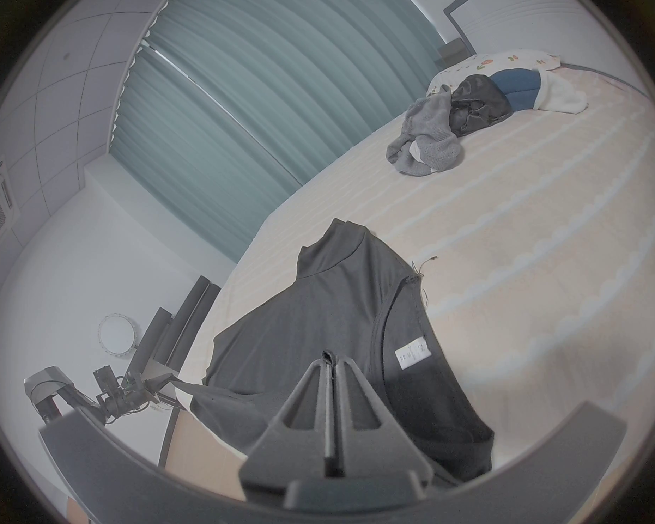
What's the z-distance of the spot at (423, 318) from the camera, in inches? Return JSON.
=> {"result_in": 6.7}
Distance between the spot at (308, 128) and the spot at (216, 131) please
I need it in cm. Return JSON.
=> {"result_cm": 88.1}
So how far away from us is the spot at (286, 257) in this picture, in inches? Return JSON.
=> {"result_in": 22.0}
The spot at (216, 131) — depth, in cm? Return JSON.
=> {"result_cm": 130.2}
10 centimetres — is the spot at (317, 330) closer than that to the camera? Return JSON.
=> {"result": false}
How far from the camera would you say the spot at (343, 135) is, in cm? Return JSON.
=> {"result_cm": 127.4}
